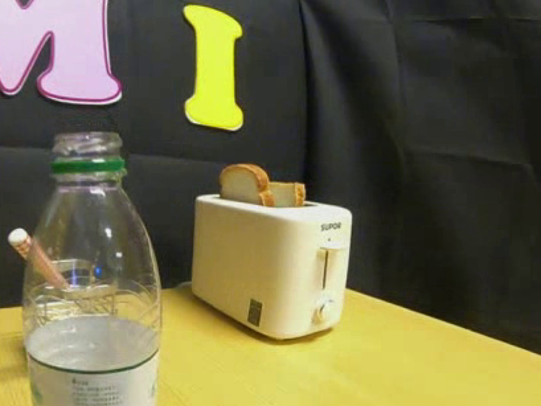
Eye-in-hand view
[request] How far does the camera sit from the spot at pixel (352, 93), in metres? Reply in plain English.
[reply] Close to 1.116 meters.
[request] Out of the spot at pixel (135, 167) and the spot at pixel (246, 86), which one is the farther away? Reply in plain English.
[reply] I think the spot at pixel (246, 86).
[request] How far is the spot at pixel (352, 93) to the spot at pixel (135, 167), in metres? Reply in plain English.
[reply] About 0.677 meters, straight-line.
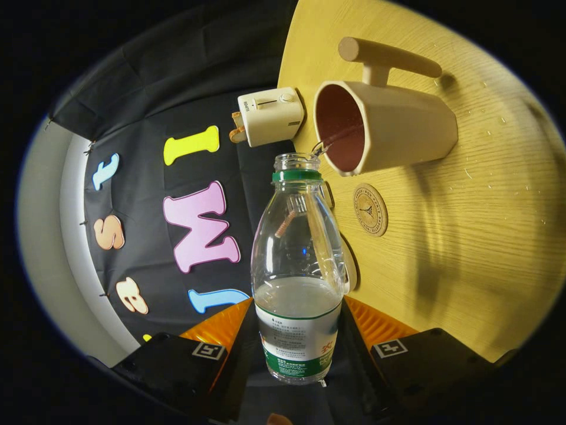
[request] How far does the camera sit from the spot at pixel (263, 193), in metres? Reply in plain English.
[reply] Close to 0.705 meters.
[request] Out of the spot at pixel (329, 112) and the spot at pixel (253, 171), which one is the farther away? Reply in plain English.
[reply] I think the spot at pixel (253, 171).
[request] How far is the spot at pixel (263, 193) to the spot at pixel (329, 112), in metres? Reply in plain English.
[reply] About 0.582 meters, straight-line.
